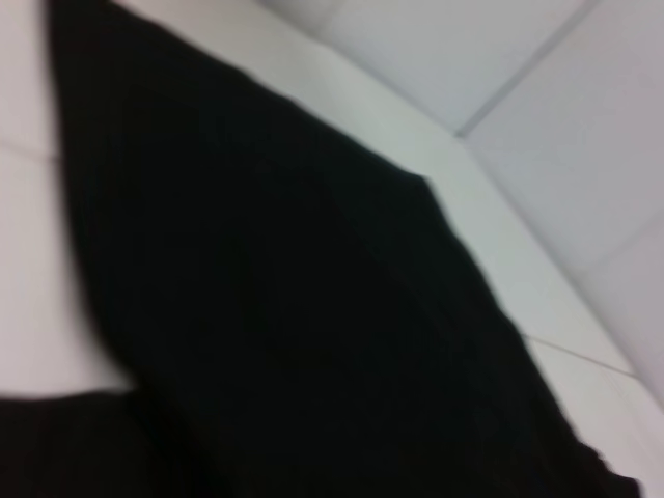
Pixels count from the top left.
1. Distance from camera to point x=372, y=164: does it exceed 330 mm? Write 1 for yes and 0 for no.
1
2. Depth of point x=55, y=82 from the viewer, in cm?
43.0 cm
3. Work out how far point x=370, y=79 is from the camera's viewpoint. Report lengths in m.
1.114 m
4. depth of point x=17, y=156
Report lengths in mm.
354 mm
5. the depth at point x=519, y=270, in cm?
91.8 cm
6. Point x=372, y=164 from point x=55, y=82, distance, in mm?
411 mm
